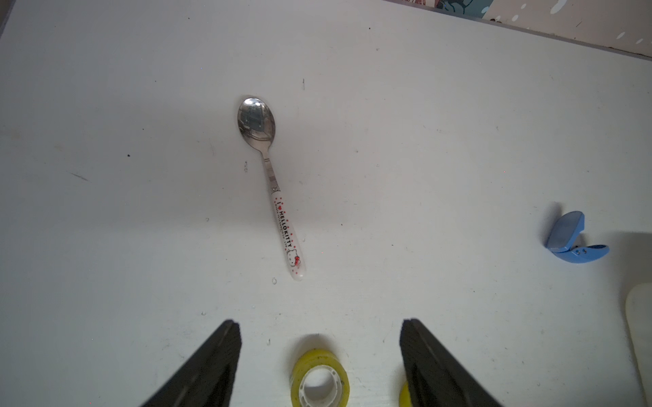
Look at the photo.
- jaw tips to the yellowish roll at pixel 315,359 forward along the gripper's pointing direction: 2 in
